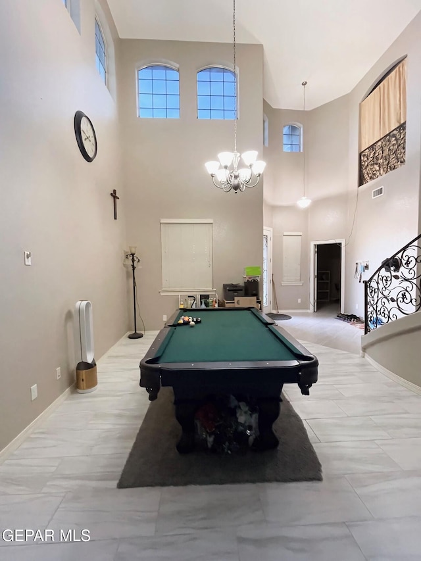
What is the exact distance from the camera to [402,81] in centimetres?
495

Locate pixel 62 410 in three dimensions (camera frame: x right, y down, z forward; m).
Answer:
(-1.47, 1.29, 2.64)

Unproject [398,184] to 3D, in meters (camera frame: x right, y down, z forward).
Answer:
(3.59, -1.83, 5.05)

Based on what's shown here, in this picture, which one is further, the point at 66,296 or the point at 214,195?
the point at 214,195

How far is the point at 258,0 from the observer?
452cm

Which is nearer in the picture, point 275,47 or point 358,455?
point 358,455

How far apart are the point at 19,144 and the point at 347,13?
595cm

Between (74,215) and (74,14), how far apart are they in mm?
2659

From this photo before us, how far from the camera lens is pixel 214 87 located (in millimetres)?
5469

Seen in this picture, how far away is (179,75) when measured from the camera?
5.28 metres

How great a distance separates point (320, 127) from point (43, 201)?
748 centimetres

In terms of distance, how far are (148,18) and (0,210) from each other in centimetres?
510

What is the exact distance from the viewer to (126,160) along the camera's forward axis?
5.32m

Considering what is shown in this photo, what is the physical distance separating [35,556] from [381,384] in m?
3.35

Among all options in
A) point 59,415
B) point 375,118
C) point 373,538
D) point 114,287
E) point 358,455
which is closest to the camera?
point 373,538

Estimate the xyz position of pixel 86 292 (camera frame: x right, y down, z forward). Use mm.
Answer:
(-1638, 165, 3500)

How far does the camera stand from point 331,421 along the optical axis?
7.81 ft

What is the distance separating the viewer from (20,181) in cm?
221

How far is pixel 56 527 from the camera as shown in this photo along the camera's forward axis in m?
1.44

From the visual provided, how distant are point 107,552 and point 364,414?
2276 mm

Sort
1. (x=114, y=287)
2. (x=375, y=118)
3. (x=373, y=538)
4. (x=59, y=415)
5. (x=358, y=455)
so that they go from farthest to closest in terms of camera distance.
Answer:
1. (x=375, y=118)
2. (x=114, y=287)
3. (x=59, y=415)
4. (x=358, y=455)
5. (x=373, y=538)

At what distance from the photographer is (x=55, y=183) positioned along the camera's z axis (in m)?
2.78

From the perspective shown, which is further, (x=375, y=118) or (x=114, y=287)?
(x=375, y=118)
